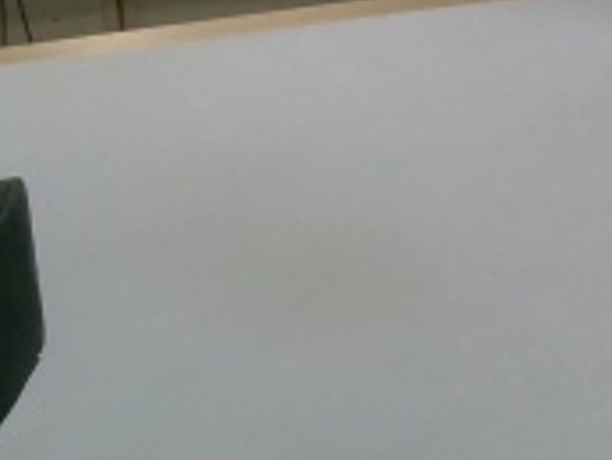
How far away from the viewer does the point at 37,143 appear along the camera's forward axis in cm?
34.0

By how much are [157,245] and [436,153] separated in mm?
133

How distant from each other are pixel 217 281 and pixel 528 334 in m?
0.102

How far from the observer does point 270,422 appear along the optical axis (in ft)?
0.695

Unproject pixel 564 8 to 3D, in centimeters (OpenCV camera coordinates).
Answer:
(18.0, -15.4, 51.8)

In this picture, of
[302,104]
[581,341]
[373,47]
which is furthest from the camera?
[373,47]

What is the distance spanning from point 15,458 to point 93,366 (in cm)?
3.5

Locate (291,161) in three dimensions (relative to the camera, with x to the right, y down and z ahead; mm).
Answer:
(-6, -30, 333)

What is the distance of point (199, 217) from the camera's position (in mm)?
294

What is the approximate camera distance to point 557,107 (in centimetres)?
38.1

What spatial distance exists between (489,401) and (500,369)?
1.4 cm

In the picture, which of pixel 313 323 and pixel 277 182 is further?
pixel 277 182

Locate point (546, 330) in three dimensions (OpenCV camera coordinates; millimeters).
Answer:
(76, 31, 243)

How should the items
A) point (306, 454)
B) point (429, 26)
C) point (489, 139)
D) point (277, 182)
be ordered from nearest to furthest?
point (306, 454) → point (277, 182) → point (489, 139) → point (429, 26)

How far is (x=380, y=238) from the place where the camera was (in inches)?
11.19

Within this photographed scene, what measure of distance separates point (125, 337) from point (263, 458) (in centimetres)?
6.3

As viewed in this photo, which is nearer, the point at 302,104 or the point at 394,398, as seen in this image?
the point at 394,398

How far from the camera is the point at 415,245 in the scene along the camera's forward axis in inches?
11.03

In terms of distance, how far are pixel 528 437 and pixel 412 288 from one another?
6.7 centimetres

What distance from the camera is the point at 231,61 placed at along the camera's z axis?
0.422m

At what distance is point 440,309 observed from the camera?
25.2cm

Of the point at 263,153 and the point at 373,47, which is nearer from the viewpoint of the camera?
the point at 263,153

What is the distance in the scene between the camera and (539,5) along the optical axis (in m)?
0.522
